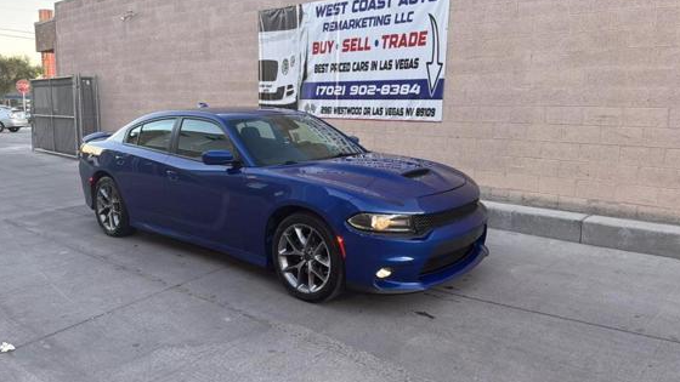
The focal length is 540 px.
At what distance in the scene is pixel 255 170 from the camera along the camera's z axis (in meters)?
4.52

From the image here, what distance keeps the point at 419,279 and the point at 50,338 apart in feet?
8.49

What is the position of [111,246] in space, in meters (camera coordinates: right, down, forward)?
(-2.48, 0.61, 5.81)

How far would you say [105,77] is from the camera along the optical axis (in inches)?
552

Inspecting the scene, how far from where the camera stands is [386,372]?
3.20 m

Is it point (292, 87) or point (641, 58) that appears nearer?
point (641, 58)

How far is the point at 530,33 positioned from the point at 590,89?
3.34 ft

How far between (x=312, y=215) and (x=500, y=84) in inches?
157

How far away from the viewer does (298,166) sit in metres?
4.51

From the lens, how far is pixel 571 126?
21.2 ft

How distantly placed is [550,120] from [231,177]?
409 centimetres

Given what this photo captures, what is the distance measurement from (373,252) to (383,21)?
5232 mm

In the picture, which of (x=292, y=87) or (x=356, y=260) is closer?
(x=356, y=260)

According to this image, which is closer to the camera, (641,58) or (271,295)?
(271,295)

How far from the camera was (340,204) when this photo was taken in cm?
389

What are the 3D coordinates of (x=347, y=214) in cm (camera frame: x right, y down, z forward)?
(6, 16, 385)

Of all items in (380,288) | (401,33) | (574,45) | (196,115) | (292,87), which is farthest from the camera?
(292,87)

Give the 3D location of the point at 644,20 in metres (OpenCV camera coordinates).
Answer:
(3.26, -1.84, 5.84)

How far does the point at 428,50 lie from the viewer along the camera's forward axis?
7.58 meters

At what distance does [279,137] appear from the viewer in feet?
16.2

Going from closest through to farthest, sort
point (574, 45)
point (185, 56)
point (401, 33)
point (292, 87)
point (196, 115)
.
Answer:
point (196, 115)
point (574, 45)
point (401, 33)
point (292, 87)
point (185, 56)

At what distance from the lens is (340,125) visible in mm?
8908

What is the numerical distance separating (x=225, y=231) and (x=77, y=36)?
1294 centimetres
